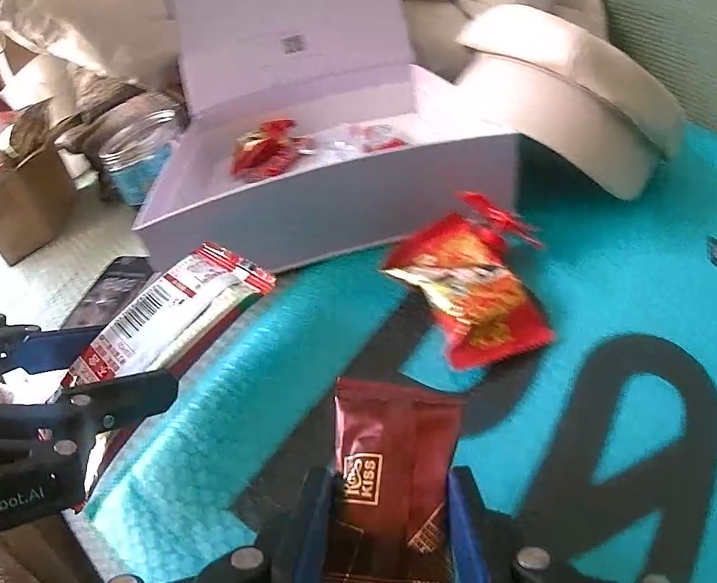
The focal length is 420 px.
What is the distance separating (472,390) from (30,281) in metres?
0.428

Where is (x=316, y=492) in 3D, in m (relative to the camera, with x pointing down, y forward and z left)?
(0.051, 0.098, 0.011)

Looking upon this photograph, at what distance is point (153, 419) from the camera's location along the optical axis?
187 millimetres

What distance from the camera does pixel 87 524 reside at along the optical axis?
0.492ft

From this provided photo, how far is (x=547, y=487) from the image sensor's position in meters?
0.135

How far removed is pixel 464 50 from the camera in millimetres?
379

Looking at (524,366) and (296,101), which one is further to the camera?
(296,101)

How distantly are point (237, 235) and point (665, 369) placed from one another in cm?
23.2

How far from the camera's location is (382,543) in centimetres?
9.8

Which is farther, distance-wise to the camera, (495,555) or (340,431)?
(340,431)

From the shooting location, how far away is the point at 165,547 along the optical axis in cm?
13.5

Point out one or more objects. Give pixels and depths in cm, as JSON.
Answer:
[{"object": "tied pouch", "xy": [474, 291], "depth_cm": 18.6}, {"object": "dark-red sweet wrapper", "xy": [392, 490], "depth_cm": 10.6}]

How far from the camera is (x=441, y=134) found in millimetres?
349

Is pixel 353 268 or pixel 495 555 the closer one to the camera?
pixel 495 555

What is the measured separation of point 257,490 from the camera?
0.151m

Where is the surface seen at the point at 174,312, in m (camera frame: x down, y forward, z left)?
(0.007, 0.177, 0.082)

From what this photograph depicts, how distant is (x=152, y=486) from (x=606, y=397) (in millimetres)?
206

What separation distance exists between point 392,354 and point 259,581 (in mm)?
135
